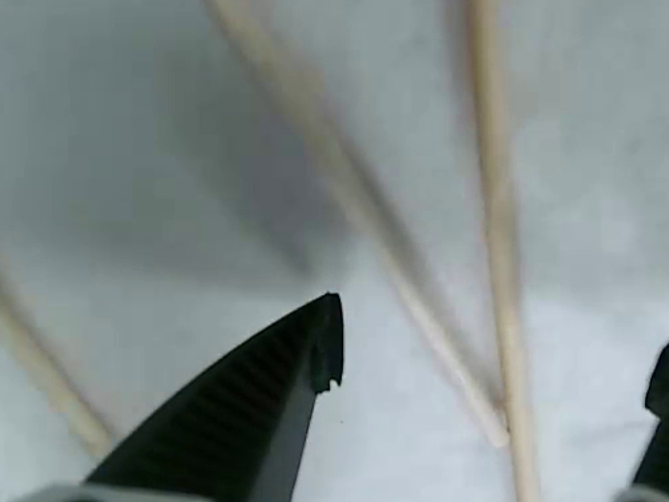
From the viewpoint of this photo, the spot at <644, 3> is ten centimetres away.
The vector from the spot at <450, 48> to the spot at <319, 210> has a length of four centimetres.
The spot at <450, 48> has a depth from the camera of eleven centimetres.
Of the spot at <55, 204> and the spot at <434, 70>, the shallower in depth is the spot at <434, 70>.
